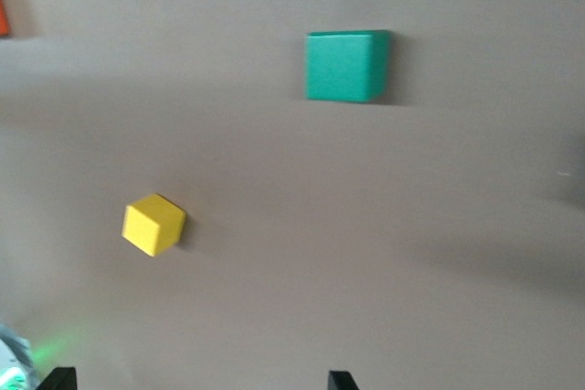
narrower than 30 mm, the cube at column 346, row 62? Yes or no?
No
